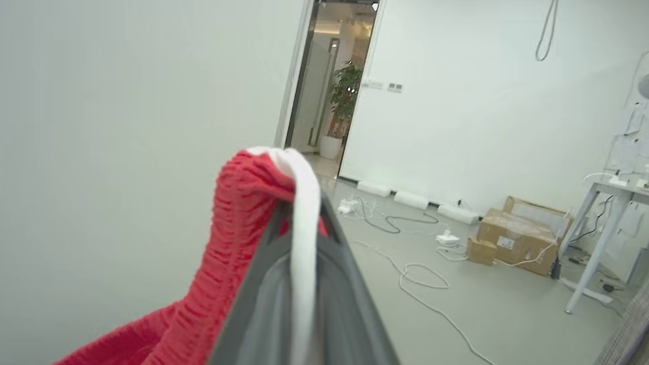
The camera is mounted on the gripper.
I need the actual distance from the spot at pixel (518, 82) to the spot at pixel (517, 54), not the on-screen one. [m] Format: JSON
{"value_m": 0.258}

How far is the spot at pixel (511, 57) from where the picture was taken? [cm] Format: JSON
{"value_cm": 297.3}

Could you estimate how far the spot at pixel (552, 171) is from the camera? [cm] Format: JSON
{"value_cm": 295.7}

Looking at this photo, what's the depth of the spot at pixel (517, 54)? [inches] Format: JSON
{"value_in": 116.4}

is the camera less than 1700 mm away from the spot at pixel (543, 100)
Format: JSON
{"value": false}

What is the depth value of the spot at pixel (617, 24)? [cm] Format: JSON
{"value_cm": 271.7}

